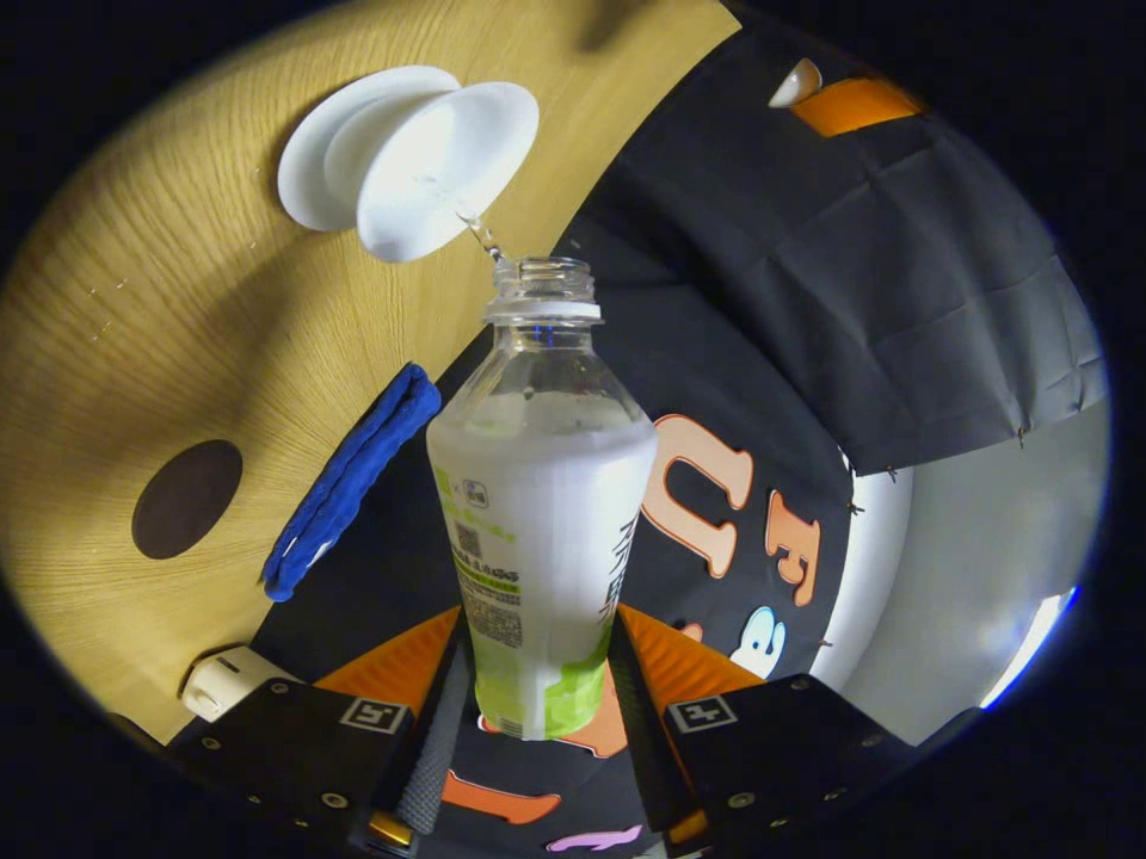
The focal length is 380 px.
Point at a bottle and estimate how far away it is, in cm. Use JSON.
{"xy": [542, 513], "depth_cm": 8.2}
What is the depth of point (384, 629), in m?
0.45
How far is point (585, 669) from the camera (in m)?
0.11
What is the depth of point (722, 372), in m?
0.81
